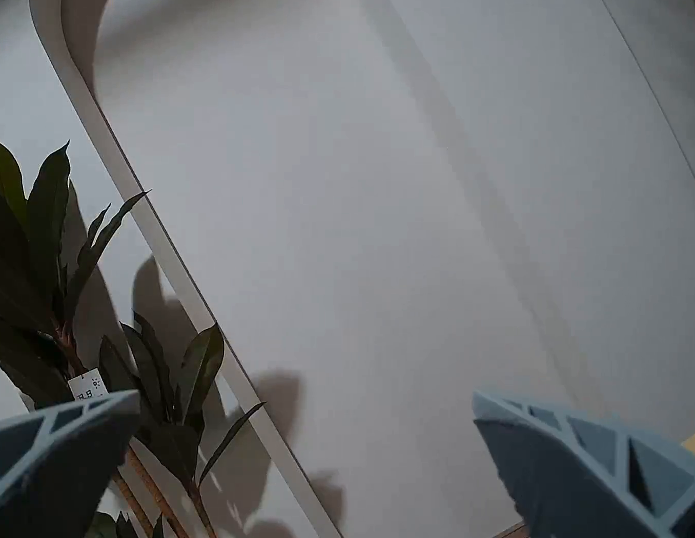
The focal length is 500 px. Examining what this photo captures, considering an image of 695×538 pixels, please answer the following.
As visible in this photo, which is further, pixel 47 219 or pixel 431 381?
pixel 431 381

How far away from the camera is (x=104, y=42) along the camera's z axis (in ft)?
4.286

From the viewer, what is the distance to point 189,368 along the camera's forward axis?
3.554 ft

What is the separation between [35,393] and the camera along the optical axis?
0.891 m

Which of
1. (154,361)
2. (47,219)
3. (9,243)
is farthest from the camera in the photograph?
(154,361)

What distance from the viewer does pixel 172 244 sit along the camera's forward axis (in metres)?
1.354

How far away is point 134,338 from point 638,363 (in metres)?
1.229

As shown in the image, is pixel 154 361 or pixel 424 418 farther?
pixel 424 418

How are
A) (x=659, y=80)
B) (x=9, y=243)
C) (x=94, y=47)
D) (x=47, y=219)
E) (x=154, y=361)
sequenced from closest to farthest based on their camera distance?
(x=9, y=243) → (x=47, y=219) → (x=154, y=361) → (x=94, y=47) → (x=659, y=80)

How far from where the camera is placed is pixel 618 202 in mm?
1232

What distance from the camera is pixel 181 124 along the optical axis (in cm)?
133.5

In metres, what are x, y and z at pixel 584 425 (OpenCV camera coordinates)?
(0.042, 0.027, 0.086)

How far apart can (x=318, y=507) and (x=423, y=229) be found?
822 mm

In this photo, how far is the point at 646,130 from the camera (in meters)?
1.223

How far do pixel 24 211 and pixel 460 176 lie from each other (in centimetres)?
105.8

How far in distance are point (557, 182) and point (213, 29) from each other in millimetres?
1002

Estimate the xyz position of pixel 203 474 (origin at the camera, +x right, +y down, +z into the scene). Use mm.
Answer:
(-325, 471, 1102)

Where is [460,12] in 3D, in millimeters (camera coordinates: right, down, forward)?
(279, -626, 1179)

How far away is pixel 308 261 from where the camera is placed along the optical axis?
1379mm

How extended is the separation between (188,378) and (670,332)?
3.976 feet

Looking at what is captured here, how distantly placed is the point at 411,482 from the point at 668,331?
81.1 cm

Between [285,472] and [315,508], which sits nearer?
[285,472]

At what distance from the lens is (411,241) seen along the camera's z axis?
4.556 feet
